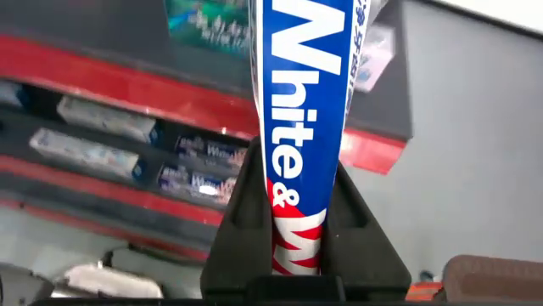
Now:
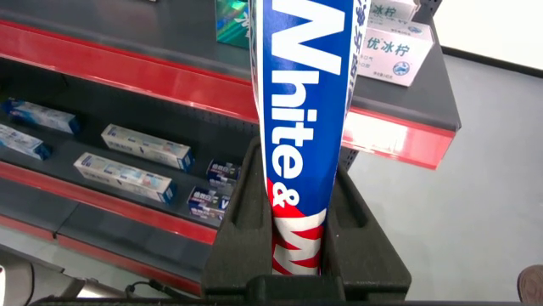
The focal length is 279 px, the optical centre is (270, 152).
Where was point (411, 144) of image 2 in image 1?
[366, 154]
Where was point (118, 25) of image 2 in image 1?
[52, 21]
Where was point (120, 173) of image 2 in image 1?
[83, 152]
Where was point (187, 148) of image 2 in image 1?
[153, 122]
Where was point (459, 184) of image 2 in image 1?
[421, 142]
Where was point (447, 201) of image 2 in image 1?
[409, 159]
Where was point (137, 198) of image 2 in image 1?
[103, 175]
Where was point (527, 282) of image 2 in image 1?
[450, 268]
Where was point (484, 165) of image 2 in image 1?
[445, 124]
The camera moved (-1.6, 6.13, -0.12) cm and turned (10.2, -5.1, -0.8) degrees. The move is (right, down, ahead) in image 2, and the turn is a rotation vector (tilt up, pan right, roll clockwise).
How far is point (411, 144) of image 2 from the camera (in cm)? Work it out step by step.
In image 1: (366, 154)
Lens distortion: small
Corrected for the turn = (366, 154) rotated by (-10.2, 5.1, 0.8) degrees = (396, 207)
Shift in y = 207 - 144 = 63 px
Pixels from centre = 207 - 152 = 55 px
Depth = (focal length × move down - pixels from centre × move ahead) / shift = (279 × 6.13 - 55 × (-0.12)) / 63 = (1710.27 - (-6.6)) / 63 = 1716.87 / 63 = 27.3 cm
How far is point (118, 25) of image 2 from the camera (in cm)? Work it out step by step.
In image 1: (52, 21)
Lens distortion: small
Corrected for the turn = (52, 21) rotated by (-10.2, 5.1, 0.8) degrees = (102, 81)
Shift in y = 81 - 25 = 56 px
Pixels from centre = 81 - 152 = -71 px
Depth = (focal length × move down - pixels from centre × move ahead) / shift = (279 × 6.13 - (-71) × (-0.12)) / 56 = (1710.27 - 8.52) / 56 = 1701.75 / 56 = 30.4 cm
